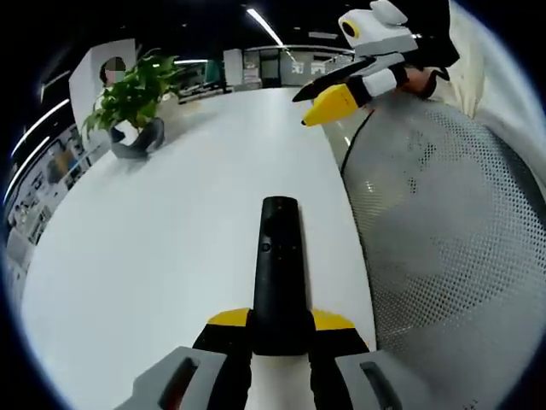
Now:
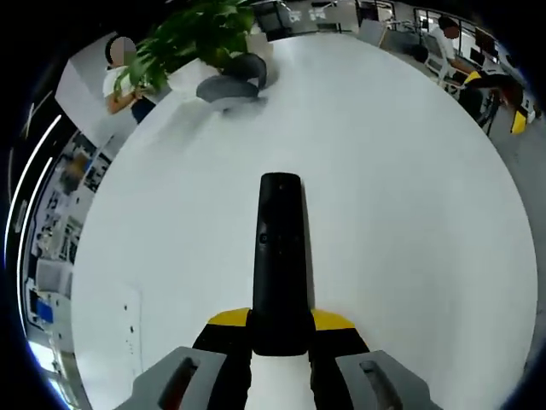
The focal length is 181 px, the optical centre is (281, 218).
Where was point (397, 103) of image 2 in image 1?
[213, 158]
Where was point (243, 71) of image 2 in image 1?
[148, 134]
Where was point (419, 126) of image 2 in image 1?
[205, 177]
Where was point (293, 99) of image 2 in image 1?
[156, 161]
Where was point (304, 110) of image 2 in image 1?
[151, 171]
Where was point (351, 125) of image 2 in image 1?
[158, 182]
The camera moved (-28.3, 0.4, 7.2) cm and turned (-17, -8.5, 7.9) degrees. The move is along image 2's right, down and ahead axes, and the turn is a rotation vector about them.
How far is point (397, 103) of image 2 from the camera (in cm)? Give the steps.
Match in image 1: (213, 158)
Lens distortion: too large to triangulate
Depth ≈ 19.8 cm
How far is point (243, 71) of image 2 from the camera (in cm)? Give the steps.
Match in image 1: (148, 134)
Lens distortion: too large to triangulate
Depth ≈ 26.7 cm
